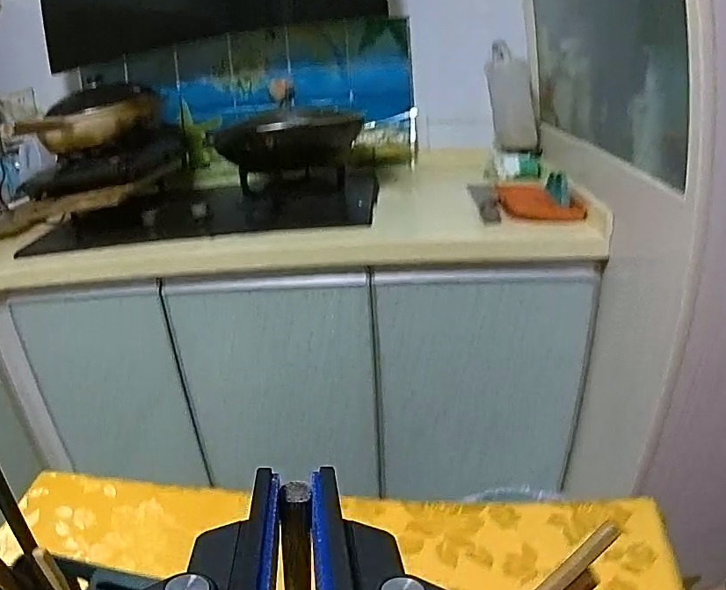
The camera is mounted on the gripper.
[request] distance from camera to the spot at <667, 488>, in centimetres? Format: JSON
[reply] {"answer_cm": 66.9}
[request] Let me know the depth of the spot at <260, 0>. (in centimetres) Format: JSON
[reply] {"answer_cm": 107.5}
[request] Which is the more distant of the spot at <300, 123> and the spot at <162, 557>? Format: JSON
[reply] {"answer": "spot at <300, 123>"}
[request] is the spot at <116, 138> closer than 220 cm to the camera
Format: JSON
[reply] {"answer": true}
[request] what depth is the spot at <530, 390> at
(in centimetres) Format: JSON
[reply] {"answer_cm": 93.8}
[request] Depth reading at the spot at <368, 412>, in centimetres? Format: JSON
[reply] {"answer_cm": 97.7}
